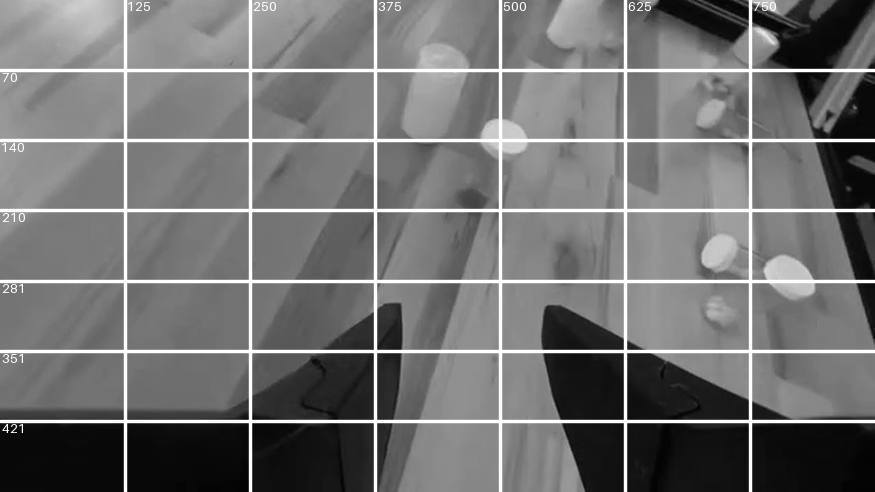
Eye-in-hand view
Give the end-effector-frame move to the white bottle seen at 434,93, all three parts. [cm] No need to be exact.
left: 1 cm, up: 5 cm and forward: 20 cm

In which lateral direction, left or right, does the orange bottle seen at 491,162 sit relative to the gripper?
right

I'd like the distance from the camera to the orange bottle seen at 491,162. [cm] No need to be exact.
26 cm

